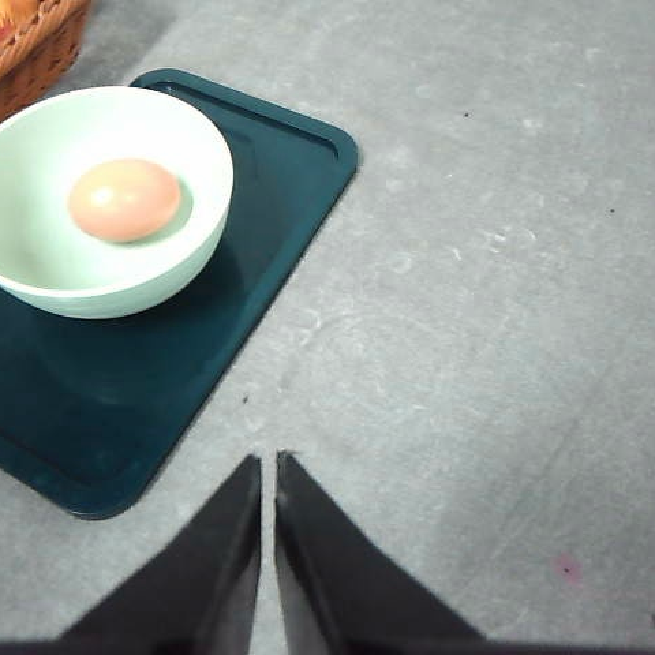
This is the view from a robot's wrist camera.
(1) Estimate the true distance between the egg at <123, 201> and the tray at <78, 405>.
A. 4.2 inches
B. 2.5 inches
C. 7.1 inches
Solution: A
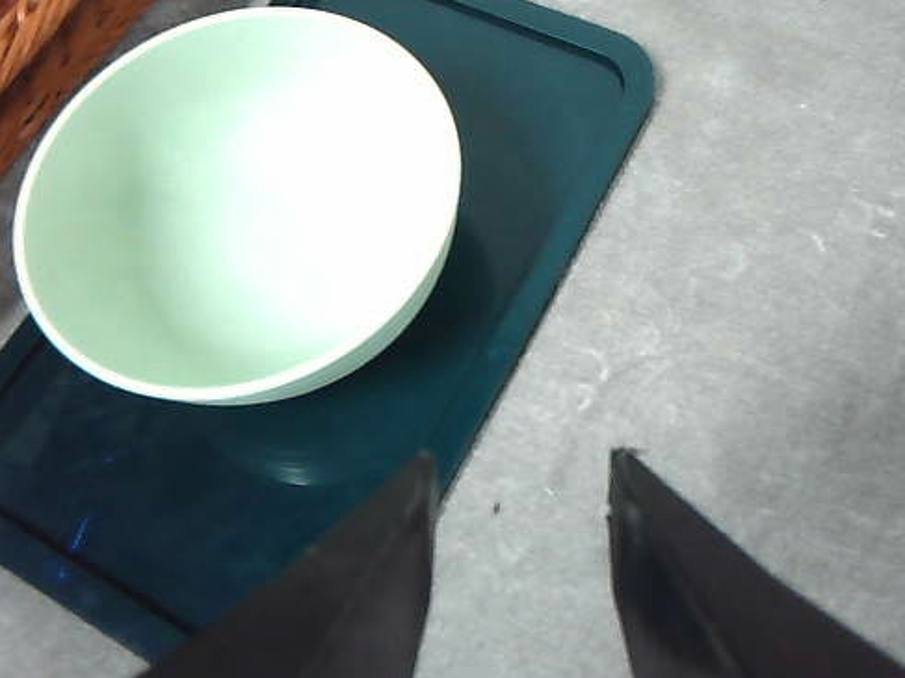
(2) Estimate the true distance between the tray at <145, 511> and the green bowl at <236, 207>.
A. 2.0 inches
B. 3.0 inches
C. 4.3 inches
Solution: C
